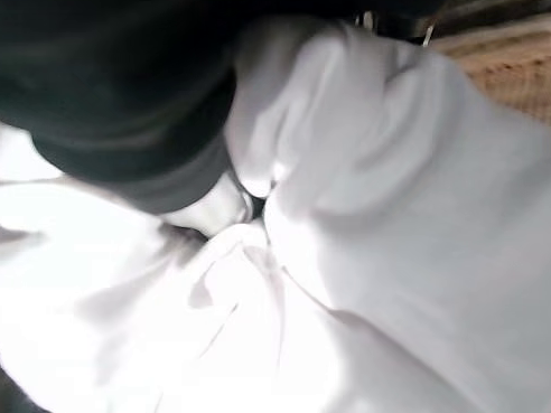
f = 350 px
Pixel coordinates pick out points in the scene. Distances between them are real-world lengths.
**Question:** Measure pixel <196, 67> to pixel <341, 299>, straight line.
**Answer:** 0.067 m

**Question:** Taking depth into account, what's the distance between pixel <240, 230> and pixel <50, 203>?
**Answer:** 0.049 m

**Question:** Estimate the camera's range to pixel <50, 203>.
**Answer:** 0.091 m

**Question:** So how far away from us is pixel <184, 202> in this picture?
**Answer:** 0.091 m

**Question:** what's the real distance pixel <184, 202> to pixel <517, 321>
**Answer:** 0.093 m

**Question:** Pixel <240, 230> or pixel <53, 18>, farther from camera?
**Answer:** Pixel <240, 230>

